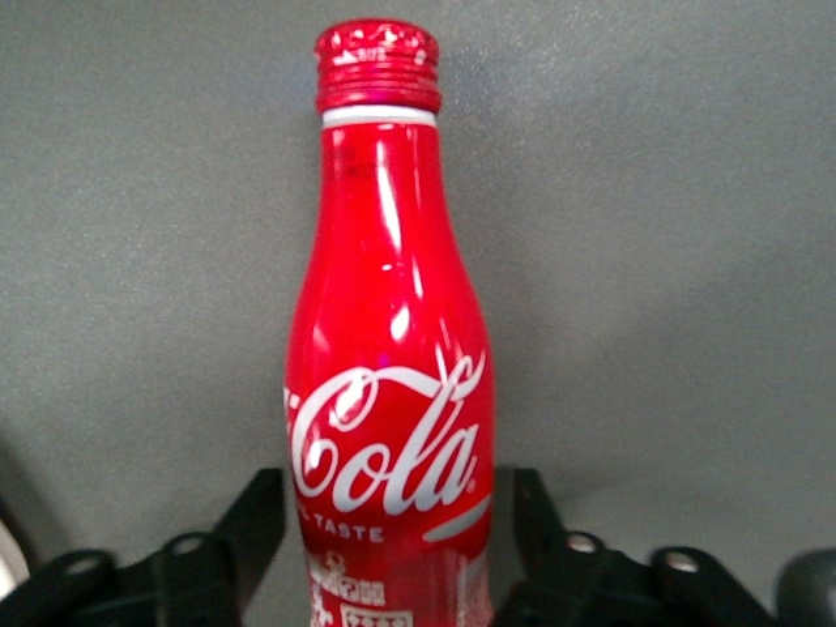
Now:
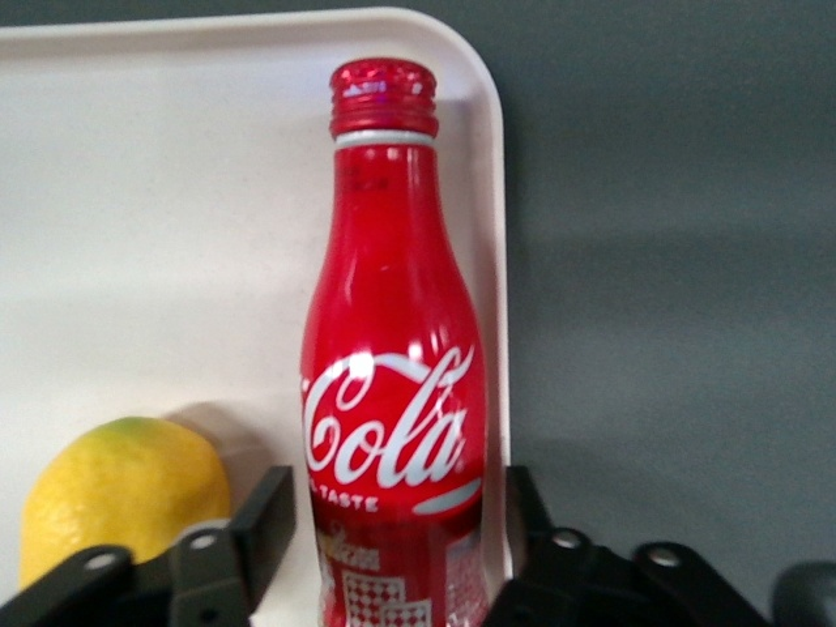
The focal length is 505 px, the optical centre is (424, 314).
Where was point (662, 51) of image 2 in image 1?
out of view
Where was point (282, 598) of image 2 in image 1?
out of view
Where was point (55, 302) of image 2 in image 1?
out of view
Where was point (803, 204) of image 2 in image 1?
out of view
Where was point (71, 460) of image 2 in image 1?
out of view
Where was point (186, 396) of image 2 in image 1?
out of view
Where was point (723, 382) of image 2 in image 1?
[32, 79]
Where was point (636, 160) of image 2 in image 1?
out of view
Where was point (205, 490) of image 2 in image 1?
out of view
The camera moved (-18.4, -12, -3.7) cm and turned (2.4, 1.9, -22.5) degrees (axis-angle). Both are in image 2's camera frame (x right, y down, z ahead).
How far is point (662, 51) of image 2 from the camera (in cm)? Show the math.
In image 1: out of view, so can't triangulate
Depth ~ 16.0 cm
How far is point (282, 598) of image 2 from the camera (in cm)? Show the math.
In image 1: out of view, so can't triangulate
Depth ~ 18.4 cm
